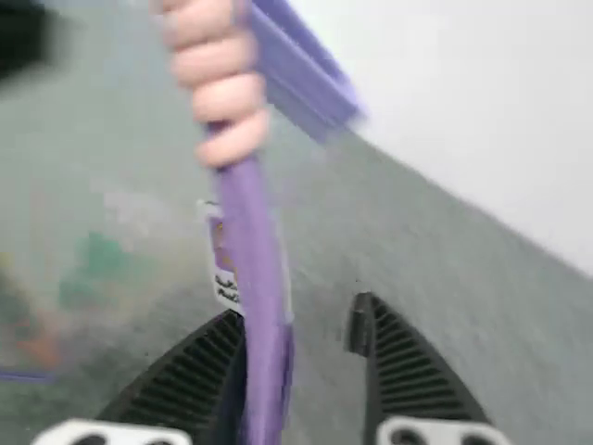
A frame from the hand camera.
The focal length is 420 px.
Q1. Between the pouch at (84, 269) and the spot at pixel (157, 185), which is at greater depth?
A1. the spot at pixel (157, 185)

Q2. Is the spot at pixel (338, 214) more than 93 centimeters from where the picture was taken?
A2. no

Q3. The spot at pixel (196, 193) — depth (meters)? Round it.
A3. 0.38 meters

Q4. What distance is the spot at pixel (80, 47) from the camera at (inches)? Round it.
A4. 17 inches

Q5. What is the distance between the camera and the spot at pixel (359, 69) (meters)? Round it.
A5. 0.47 meters

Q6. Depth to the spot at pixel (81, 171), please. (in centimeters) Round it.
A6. 35 centimeters

